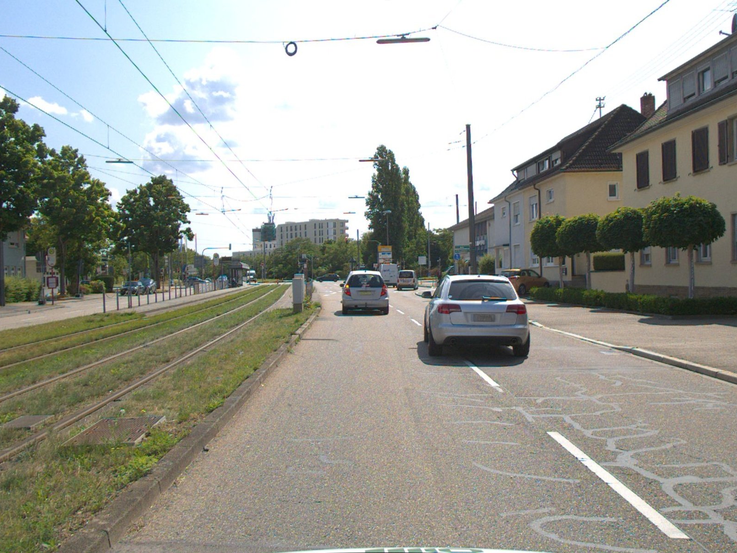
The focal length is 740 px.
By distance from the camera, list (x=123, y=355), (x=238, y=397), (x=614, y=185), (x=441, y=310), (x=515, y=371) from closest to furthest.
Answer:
(x=238, y=397) → (x=515, y=371) → (x=441, y=310) → (x=123, y=355) → (x=614, y=185)

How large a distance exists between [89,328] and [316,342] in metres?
10.4

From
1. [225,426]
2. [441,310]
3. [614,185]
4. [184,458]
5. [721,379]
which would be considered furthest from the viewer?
[614,185]

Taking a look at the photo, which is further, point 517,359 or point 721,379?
point 517,359

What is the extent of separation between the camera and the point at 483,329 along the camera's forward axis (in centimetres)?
1249

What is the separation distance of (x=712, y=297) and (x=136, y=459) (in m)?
19.7

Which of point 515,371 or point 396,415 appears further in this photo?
point 515,371

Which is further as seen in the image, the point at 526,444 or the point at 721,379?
the point at 721,379

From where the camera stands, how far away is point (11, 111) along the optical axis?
143 ft

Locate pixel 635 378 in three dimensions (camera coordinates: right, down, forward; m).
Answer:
(3.89, 1.41, 10.75)

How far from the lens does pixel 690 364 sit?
12.2 m

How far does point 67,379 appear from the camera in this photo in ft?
39.2

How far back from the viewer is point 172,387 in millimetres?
10359

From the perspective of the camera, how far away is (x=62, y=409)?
8.85 metres

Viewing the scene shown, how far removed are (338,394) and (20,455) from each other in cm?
388

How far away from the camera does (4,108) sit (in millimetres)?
43142

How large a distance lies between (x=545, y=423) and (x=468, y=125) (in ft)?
143

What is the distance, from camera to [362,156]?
48.8m

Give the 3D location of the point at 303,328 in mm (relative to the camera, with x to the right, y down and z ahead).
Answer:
(-1589, 1214, 18314)

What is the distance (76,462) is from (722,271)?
23982 millimetres

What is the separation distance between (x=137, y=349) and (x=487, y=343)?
7.93 m

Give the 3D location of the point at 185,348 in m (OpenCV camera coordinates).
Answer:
(-3.95, 1.48, 16.17)

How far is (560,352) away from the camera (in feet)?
46.5
